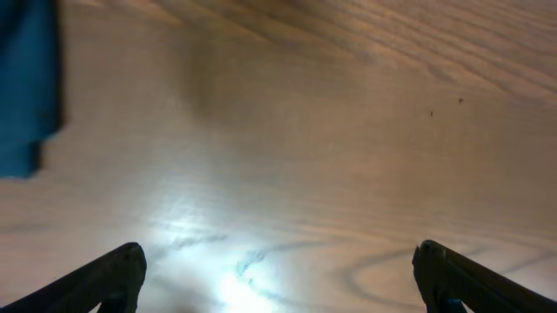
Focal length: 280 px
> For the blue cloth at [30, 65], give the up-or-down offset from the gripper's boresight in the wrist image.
4.2 cm up
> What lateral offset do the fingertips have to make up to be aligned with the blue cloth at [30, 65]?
18.5 cm left
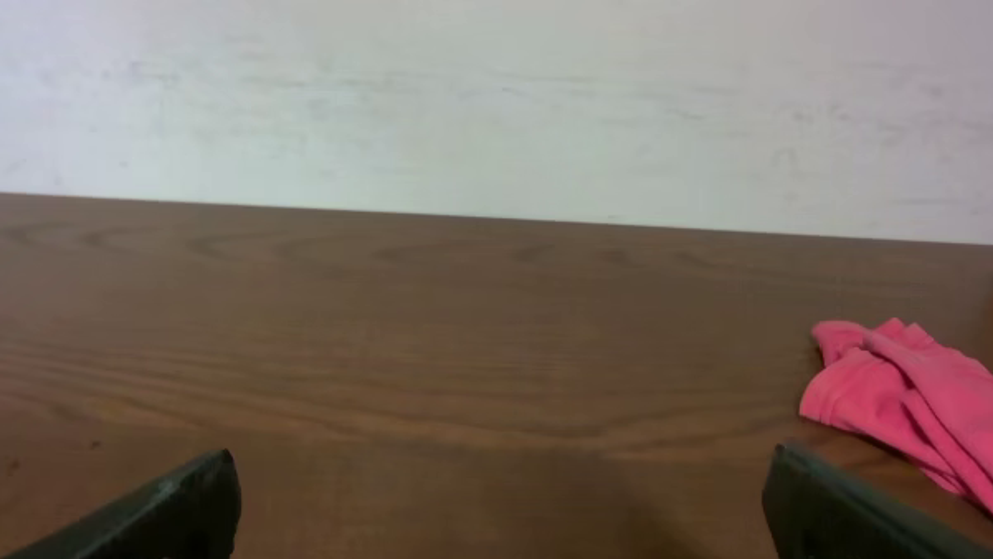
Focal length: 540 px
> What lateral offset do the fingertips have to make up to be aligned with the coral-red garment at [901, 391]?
25.5 cm right
